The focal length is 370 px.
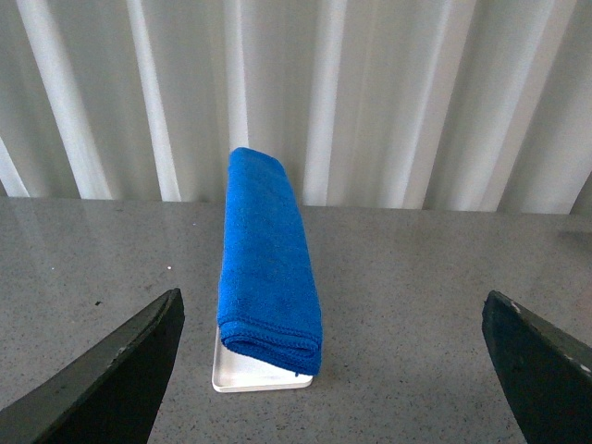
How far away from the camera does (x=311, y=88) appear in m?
0.63

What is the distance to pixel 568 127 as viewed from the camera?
0.66 meters

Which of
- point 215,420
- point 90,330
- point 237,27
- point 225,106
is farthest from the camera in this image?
point 225,106

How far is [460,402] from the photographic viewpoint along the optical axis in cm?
37.6

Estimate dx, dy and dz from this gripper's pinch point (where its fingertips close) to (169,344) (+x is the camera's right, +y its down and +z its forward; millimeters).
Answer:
(-40, 8, -11)

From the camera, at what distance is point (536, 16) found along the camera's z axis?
542 millimetres

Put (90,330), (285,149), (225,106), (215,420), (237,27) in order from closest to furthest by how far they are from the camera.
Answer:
(215,420)
(90,330)
(237,27)
(225,106)
(285,149)

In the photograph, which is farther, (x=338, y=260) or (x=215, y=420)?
(x=338, y=260)

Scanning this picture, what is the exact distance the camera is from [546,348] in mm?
77

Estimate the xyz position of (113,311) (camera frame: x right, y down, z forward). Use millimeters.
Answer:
(-234, 107, 471)

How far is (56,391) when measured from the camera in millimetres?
63

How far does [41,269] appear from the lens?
0.54m

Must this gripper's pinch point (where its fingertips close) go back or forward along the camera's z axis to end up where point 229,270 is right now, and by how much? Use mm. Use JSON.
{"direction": "forward", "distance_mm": 223}

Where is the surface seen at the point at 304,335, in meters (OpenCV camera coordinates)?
(0.007, 0.088, 0.302)

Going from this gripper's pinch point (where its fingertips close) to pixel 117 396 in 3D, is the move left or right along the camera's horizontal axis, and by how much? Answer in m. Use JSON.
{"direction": "left", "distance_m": 0.043}

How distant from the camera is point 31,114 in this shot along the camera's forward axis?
66.8cm

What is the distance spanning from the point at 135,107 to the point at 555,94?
747 mm

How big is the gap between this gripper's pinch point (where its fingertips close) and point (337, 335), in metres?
0.37

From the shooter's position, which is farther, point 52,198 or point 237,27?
point 52,198

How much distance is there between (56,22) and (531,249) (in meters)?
0.85

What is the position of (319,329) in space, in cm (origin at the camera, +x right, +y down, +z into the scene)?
(2.0, 8.7, 31.4)

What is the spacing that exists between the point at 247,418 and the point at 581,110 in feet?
2.41

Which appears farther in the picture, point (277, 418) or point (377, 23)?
point (377, 23)

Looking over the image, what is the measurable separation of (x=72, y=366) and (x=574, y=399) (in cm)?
9.7

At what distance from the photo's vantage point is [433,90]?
23.80 inches

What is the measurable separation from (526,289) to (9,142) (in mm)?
900

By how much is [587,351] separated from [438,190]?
2.424 ft
